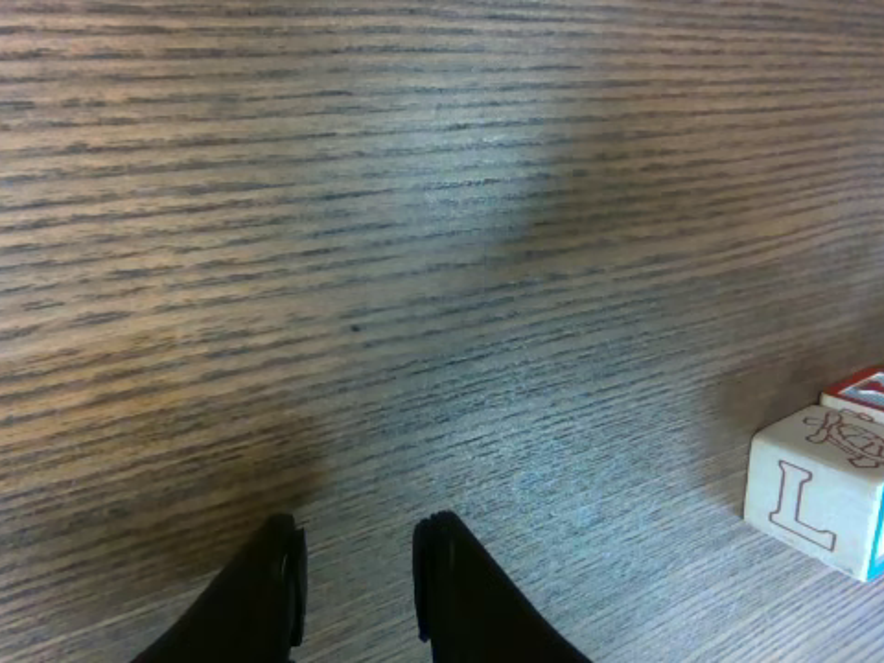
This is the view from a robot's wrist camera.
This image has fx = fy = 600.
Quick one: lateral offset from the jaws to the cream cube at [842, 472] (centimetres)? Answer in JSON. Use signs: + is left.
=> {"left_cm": -11.7}
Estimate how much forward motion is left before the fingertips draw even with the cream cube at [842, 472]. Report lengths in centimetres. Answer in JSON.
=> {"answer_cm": 4.4}
